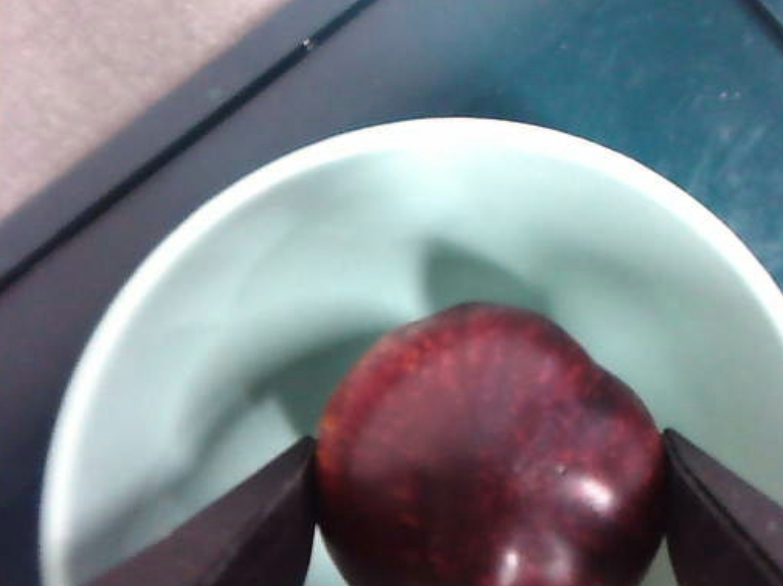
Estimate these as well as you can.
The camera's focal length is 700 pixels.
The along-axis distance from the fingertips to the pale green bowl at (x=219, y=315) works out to 1.0 centimeters.
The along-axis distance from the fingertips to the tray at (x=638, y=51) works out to 8.3 centimeters.
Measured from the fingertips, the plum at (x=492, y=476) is 2.4 centimeters away.
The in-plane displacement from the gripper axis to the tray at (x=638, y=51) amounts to 3.6 centimeters to the right and 6.4 centimeters up.
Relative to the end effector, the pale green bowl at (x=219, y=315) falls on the left.
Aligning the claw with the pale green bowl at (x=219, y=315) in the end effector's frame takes 4.9 centimeters to the left and 2.2 centimeters up.
